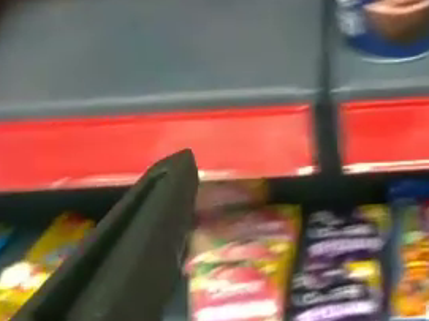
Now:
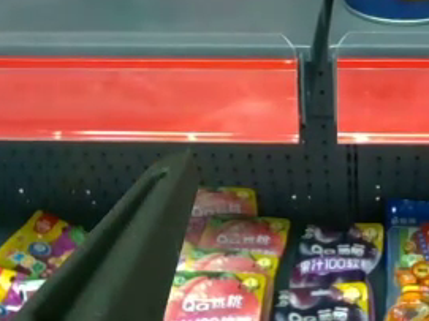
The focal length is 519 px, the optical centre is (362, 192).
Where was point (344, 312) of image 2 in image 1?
[354, 289]
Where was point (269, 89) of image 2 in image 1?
[282, 130]
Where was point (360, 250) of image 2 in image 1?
[365, 230]
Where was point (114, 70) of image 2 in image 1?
[153, 123]
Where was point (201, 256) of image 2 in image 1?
[221, 246]
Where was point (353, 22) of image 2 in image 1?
[352, 63]
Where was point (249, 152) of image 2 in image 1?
hidden
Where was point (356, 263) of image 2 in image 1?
[363, 243]
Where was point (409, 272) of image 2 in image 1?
[412, 249]
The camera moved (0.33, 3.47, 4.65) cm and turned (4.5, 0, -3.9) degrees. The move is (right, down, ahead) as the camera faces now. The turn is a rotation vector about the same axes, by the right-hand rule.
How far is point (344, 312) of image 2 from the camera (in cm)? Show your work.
In image 1: (354, 289)
Lens distortion: small
With the camera's turn undone = (354, 289) rotated by (-4.5, 0, 3.9) degrees = (346, 331)
Shift in y = 331 - 312 = 19 px
Pixels from centre = 331 - 192 = 139 px
Depth = (focal length × move down - pixels from centre × move ahead) / shift = (519 × 3.47 - 139 × 4.65) / 19 = (1800.93 - 646.35) / 19 = 1154.58 / 19 = 60.8 cm
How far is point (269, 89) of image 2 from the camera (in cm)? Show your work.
In image 1: (282, 130)
Lens distortion: small
With the camera's turn undone = (282, 130) rotated by (-4.5, 0, 3.9) degrees = (286, 166)
Shift in y = 166 - 89 = 77 px
Pixels from centre = 166 - 192 = -26 px
Depth = (focal length × move down - pixels from centre × move ahead) / shift = (519 × 3.47 - (-26) × 4.65) / 77 = (1800.93 - (-120.9)) / 77 = 1921.83 / 77 = 25.0 cm
